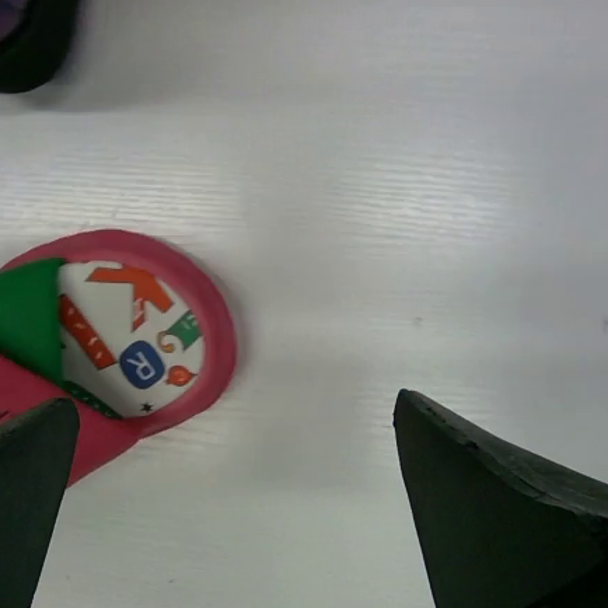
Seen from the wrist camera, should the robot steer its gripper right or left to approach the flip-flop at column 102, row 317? left
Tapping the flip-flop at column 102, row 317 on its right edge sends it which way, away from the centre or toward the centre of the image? away from the centre
